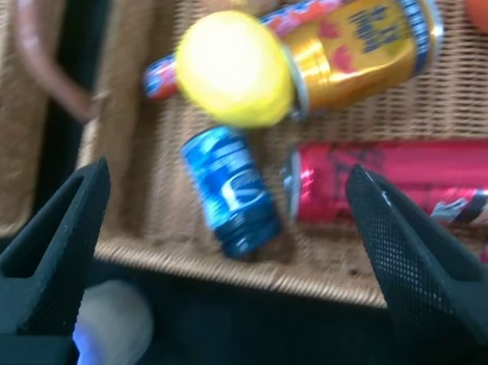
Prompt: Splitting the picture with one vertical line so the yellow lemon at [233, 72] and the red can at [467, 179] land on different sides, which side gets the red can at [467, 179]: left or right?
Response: right

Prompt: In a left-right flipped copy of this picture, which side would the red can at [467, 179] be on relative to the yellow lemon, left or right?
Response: left

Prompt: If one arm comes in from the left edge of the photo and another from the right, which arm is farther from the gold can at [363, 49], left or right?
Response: left

